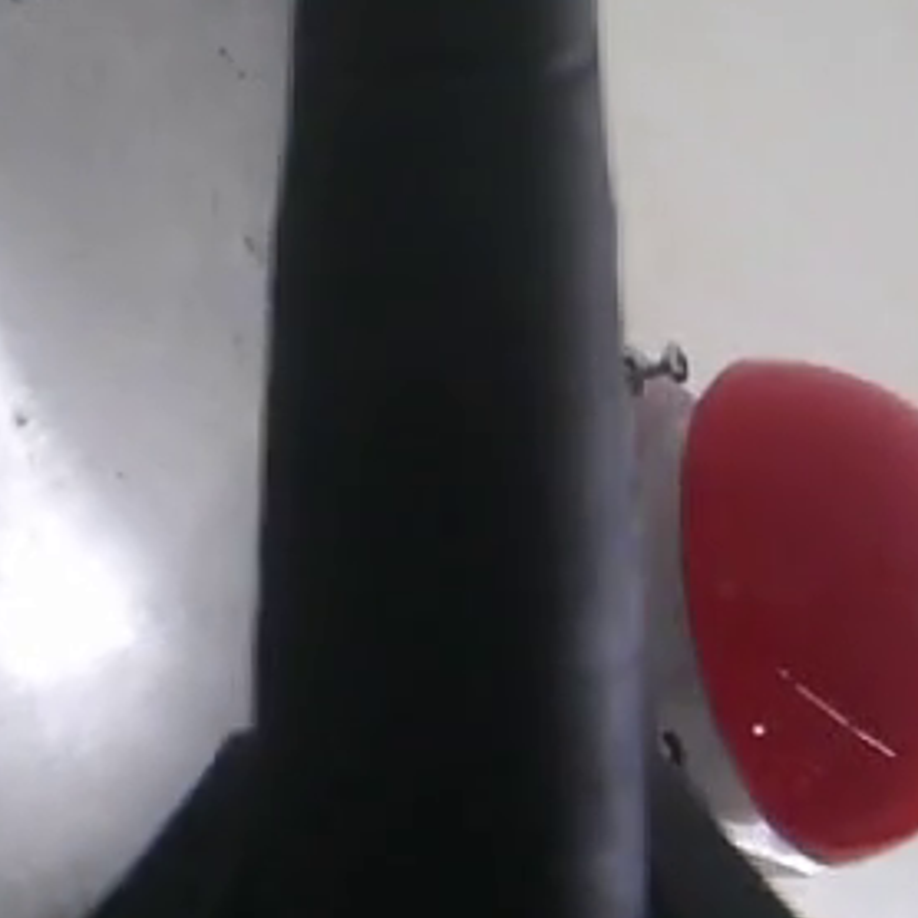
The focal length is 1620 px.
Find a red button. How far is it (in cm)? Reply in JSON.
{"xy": [853, 566], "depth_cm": 26.7}
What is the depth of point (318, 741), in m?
0.075
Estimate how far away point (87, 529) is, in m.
0.202
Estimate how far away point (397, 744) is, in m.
0.074
